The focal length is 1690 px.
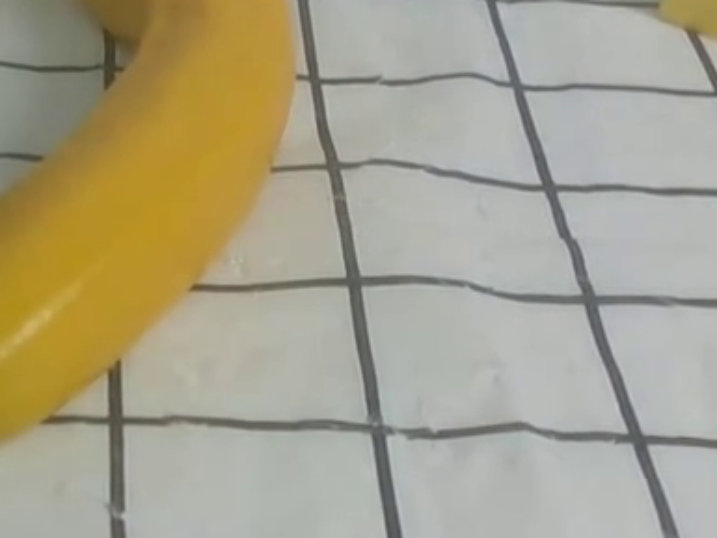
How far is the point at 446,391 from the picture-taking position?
0.324m

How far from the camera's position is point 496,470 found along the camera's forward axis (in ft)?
1.019

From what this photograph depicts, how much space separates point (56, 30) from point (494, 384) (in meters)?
0.150

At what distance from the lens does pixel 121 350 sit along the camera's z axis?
0.305 m

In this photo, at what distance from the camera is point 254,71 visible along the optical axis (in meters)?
0.350

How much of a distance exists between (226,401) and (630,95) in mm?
149

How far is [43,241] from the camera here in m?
0.295

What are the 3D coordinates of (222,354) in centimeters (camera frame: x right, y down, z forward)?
(-2.6, 1.6, 32.4)

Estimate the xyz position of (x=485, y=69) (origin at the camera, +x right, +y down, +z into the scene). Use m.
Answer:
(0.029, -0.047, 0.418)

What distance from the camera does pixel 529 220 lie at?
0.372 meters

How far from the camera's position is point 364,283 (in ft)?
1.138

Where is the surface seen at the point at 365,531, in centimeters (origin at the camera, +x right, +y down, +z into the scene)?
(0.2, 4.5, 29.3)

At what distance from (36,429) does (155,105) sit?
0.231 feet

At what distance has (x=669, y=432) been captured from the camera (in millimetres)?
325

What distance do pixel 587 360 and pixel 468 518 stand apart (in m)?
0.053

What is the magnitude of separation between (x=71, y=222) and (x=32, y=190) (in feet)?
0.042

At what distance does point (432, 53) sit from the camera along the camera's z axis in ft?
1.381

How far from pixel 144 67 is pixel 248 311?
0.055 meters
